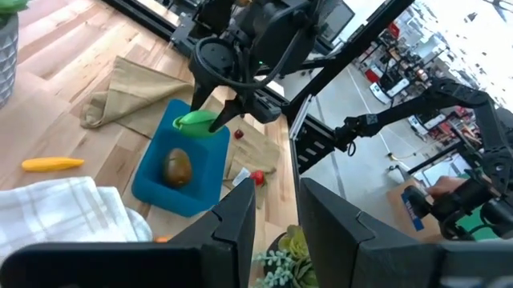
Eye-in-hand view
Q: Which half of the photo would a careless crop have to discard to lose the part of the white cloth near (62, 210), right or left?
A: left
Q: Of the two upright gridlines in a rule-of-thirds overlay, which one, right or left, is more distant from the white cloth near (62, 210)?
A: right
Q: If the left and right halves of the photo were swapped, would the brown round toy fruit near (177, 162) end up in the right half?
A: yes
